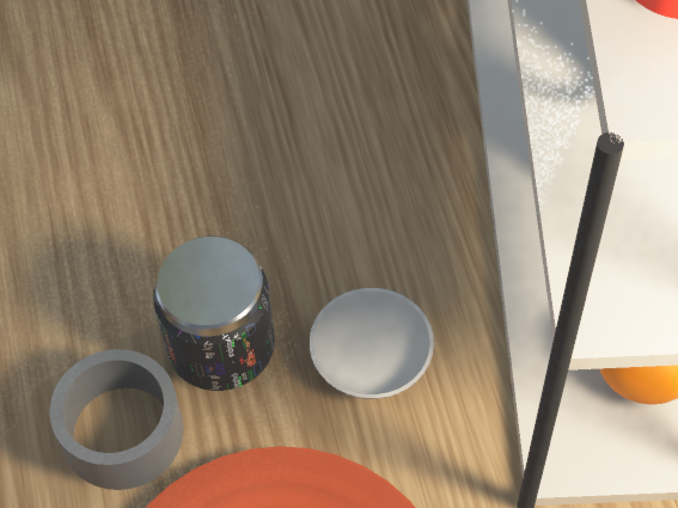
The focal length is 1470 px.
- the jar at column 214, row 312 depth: 106.2 centimeters.
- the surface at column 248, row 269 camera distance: 108.0 centimeters.
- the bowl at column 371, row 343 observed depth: 115.7 centimeters.
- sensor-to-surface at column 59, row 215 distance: 123.1 centimeters.
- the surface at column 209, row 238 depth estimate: 109.4 centimeters.
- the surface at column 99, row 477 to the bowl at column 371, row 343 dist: 23.6 centimeters.
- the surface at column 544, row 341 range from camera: 114.3 centimeters.
